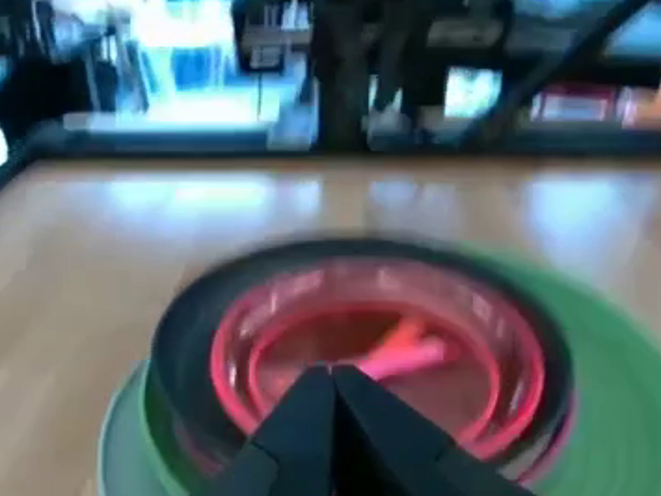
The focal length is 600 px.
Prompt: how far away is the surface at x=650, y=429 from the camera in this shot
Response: Roughly 27.9 centimeters.

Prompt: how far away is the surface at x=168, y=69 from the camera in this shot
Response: Roughly 279.8 centimeters.

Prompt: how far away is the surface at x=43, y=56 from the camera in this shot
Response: Roughly 179.9 centimeters.

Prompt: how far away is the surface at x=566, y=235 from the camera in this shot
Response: Roughly 51.6 centimeters.

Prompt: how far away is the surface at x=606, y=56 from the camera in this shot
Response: Roughly 83.6 centimeters.

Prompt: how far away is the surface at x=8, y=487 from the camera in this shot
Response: Roughly 28.1 centimeters.

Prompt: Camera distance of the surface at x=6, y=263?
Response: Roughly 47.5 centimeters.

